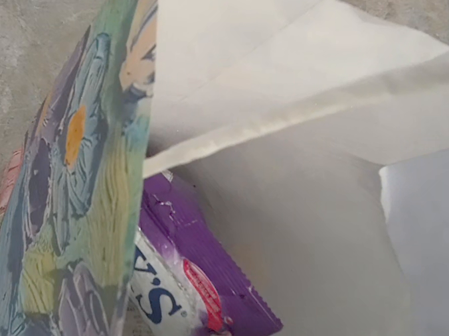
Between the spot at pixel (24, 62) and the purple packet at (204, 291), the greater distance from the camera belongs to the spot at pixel (24, 62).
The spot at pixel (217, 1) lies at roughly 15 centimetres from the camera.
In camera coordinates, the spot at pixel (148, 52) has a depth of 9 centimetres.
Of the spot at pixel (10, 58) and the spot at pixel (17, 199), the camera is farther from the spot at pixel (10, 58).
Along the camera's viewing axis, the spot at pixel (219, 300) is 20 centimetres out.
